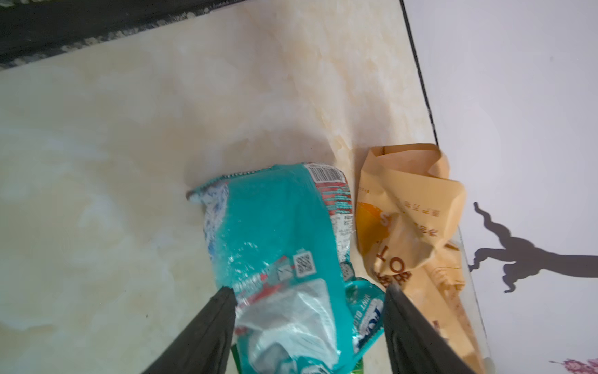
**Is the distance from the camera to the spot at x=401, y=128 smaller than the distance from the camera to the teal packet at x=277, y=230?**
no

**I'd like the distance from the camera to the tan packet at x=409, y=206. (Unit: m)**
roughly 0.169 m

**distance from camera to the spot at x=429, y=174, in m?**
roughly 0.158 m

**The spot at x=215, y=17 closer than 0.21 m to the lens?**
yes

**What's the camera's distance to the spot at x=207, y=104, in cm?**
roughly 15.0 cm

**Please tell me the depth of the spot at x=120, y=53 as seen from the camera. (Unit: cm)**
roughly 12.2 cm

